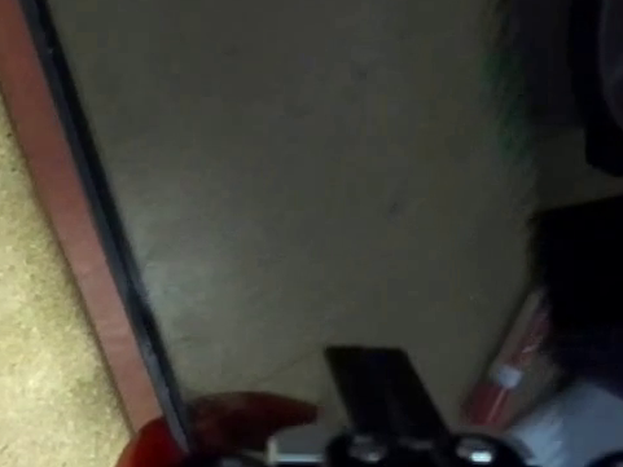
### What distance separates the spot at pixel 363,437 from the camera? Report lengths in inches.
5.1 in

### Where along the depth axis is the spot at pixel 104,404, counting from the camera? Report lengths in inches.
15.5 in

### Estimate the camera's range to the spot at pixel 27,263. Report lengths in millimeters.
357 mm

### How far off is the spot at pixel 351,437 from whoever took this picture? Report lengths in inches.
5.1 in

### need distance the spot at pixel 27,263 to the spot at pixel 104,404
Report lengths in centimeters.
7.5 cm

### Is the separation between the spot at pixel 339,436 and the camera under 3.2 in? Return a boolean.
False

